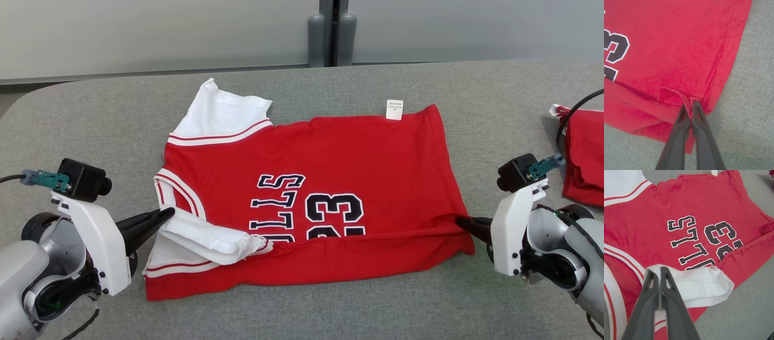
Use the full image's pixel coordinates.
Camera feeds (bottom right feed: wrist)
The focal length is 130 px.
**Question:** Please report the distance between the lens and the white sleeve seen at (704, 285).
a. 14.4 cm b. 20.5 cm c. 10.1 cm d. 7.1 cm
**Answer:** a

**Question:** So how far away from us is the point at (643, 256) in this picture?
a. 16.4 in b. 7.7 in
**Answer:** b

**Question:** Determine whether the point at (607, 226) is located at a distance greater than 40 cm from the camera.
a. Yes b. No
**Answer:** b

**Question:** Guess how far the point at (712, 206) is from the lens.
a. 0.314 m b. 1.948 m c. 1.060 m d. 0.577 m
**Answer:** a

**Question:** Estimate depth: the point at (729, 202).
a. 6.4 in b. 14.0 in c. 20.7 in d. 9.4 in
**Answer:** b

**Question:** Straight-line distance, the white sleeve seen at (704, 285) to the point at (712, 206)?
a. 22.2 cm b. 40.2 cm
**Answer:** a

